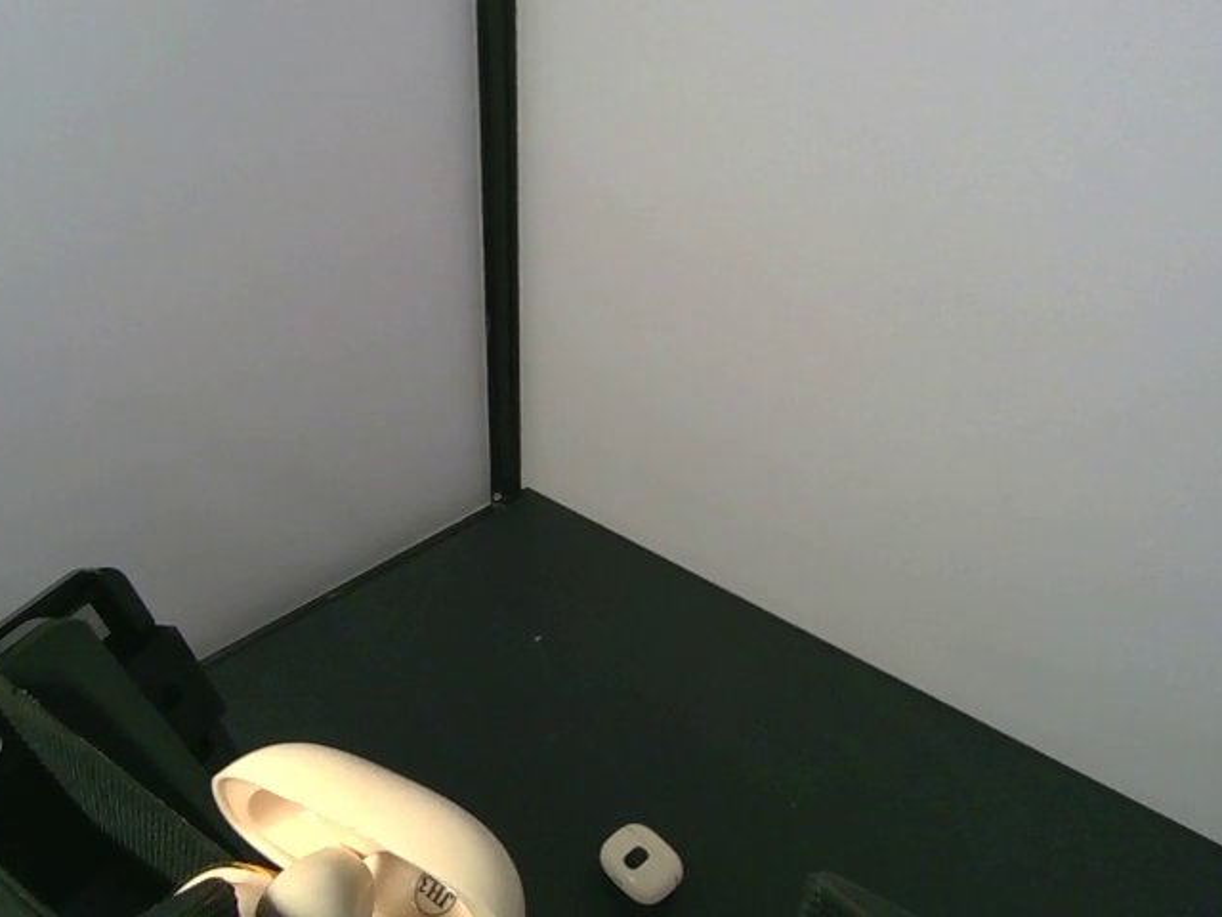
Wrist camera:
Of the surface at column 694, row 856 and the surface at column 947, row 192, the surface at column 694, row 856 is lower.
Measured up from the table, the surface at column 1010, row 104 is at 0.48 m.
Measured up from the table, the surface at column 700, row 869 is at 0.00 m.
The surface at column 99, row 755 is 0.43 m above the table.
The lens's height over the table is 0.54 m.
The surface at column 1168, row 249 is 0.40 m above the table.
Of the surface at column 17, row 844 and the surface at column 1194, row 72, the surface at column 1194, row 72 is higher.
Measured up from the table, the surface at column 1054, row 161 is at 0.44 m.
